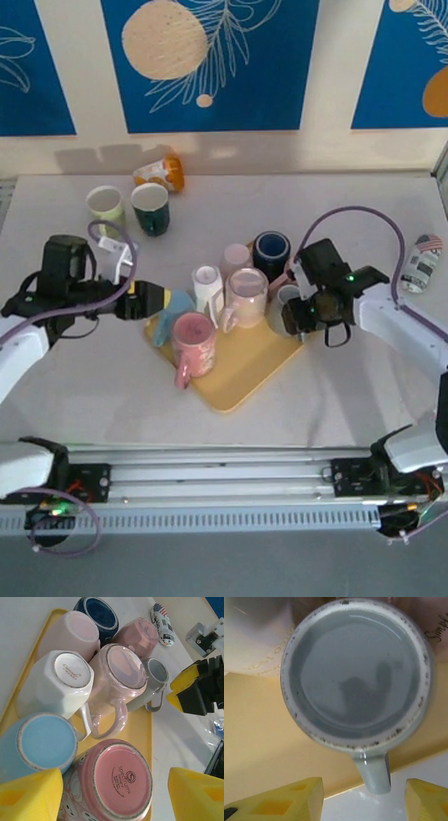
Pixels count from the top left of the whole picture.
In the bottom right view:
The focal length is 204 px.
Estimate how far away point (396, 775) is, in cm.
17.6
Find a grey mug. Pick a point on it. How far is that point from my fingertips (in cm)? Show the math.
Where the fingertips would meet: pixel (364, 787), depth ≈ 9.4 cm
Grey mug: pixel (357, 673), depth ≈ 7.1 cm
Forward = object depth - fingertip depth = 7.1 - 9.4 = -2.3 cm
Right of the fingertips ≈ -0.3 cm
Down from the fingertips ≈ -4.8 cm
Distance = sqrt(forward^2 + right^2 + down^2) = sqrt((-2.3)^2 + (-0.3)^2 + (-4.8)^2) = 5.3 cm
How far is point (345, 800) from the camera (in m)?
0.18
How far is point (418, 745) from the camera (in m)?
0.17
